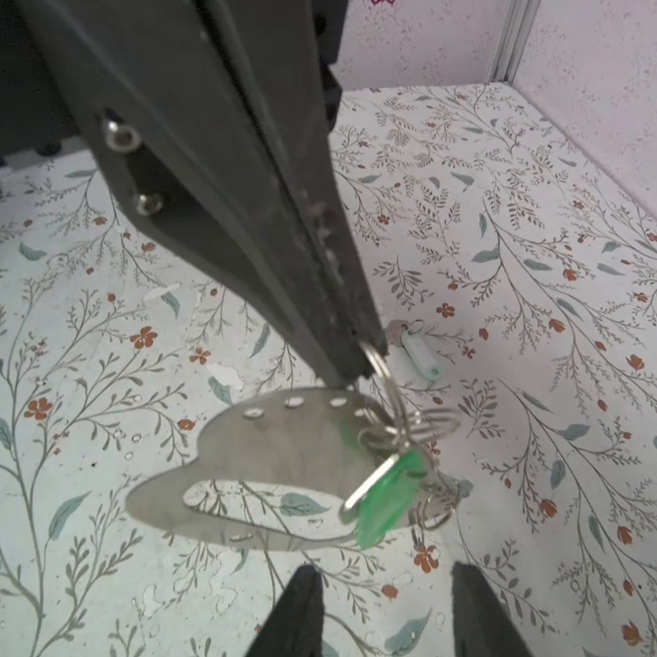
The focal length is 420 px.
[request] Check whether the white-tagged key at pixel column 419, row 354 sits less than 0.1 m away from the jaw tips.
[reply] no
